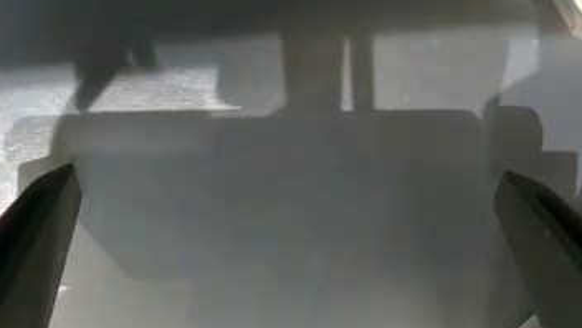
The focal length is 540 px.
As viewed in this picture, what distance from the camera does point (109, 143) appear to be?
0.122 metres

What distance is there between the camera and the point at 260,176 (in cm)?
12.8

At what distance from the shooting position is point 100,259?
0.124 metres

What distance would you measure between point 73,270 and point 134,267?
14mm

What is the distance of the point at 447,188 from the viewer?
0.442ft

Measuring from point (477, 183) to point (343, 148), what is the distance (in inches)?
1.35

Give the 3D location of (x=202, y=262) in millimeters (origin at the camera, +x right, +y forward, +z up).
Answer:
(-21, 128, -24)

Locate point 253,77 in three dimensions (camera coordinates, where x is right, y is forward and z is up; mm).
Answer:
(-8, 124, 19)

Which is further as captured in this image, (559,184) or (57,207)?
(559,184)

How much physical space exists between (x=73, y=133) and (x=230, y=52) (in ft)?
0.130

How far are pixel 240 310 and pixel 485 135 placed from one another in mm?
72

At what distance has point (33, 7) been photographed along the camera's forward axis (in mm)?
115

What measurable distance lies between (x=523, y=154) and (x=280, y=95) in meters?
0.061

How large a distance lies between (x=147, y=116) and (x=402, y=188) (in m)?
0.062

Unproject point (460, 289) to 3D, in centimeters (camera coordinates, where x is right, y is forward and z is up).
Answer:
(4.3, 13.9, -3.2)

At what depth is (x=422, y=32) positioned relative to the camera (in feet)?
0.420

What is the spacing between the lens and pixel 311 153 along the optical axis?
0.129 metres

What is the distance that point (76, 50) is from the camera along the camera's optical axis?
4.65 inches

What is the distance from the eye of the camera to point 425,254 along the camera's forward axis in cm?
13.7
